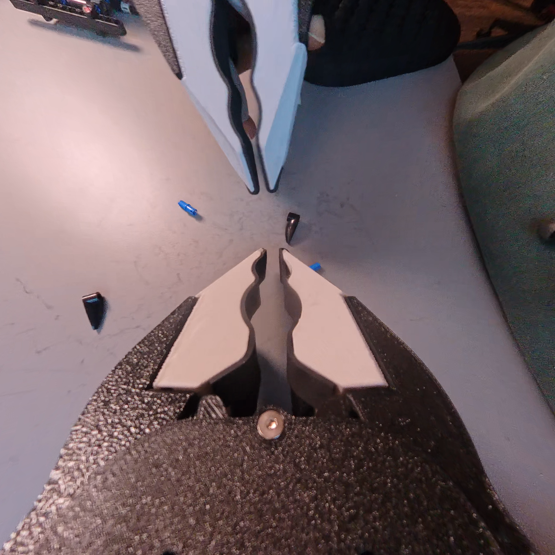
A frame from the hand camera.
Compared with the surface at column 527, row 134, is the surface at column 377, row 26 closer to the camera? (Y/N)
N

How far away does the surface at column 479, row 476 sit from the point where this was shot? (Unit: cm)
4.8 centimetres

Which would the camera see as farther away: the surface at column 89, row 190 or the surface at column 314, row 33?
the surface at column 89, row 190

What's the camera's distance to the surface at column 11, row 226? (Unit: cm)
16.0 centimetres

What distance is there between the surface at column 479, row 476 and the surface at column 11, row 226? (Unit: cm)
26.2 centimetres

